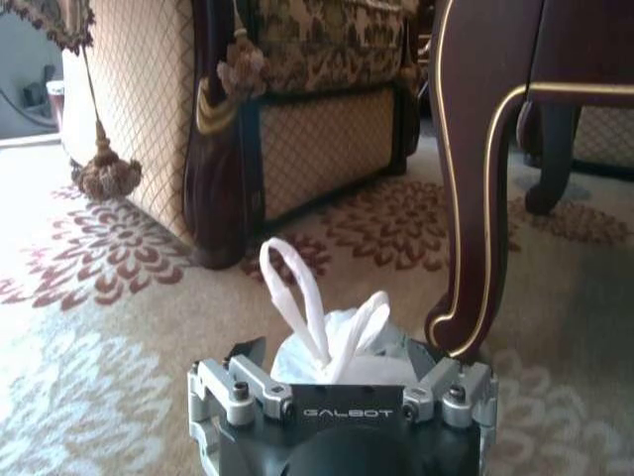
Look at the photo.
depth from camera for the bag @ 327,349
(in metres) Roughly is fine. about 0.27 m
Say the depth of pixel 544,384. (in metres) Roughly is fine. about 0.47 m
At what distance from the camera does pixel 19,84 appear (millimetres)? about 1667 mm
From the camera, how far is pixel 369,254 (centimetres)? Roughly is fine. about 79 cm
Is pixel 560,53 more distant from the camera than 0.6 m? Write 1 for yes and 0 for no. 0
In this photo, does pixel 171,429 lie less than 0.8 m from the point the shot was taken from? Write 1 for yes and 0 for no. 1
